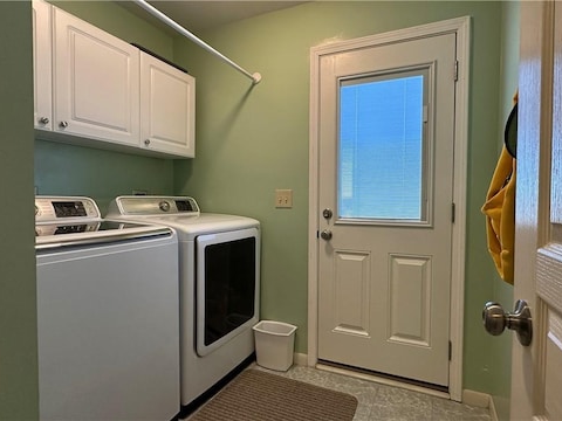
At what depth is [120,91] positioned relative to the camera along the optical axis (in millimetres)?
1873

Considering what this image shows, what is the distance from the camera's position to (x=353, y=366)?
1.94m

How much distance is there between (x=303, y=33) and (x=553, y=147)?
1.94 meters

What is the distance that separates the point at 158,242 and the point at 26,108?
1.06 meters

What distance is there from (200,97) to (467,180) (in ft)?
6.48

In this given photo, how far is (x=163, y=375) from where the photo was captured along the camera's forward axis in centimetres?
153

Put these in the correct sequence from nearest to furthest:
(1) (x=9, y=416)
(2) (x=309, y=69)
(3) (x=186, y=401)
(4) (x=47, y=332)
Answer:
(1) (x=9, y=416) → (4) (x=47, y=332) → (3) (x=186, y=401) → (2) (x=309, y=69)

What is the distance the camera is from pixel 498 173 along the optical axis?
84cm

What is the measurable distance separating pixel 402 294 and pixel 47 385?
1.63m

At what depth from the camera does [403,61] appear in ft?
5.66

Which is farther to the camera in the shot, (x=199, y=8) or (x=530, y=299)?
(x=199, y=8)

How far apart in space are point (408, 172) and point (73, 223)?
5.96 feet

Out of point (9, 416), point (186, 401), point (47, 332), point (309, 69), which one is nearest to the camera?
point (9, 416)

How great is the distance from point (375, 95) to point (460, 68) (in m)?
0.48

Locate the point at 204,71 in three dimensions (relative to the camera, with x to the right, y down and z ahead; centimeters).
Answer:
(-57, -106, 244)

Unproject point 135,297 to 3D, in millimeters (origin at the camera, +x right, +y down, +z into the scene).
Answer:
(-606, 369, 1389)

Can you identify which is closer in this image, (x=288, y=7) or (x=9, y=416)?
(x=9, y=416)

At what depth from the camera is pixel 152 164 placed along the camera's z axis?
98.6 inches

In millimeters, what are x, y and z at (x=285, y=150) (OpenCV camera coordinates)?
(39, -412, 2123)

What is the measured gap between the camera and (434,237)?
1.68 meters

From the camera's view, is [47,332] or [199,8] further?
[199,8]

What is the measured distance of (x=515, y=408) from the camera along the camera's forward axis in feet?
1.97

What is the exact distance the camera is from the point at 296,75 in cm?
206
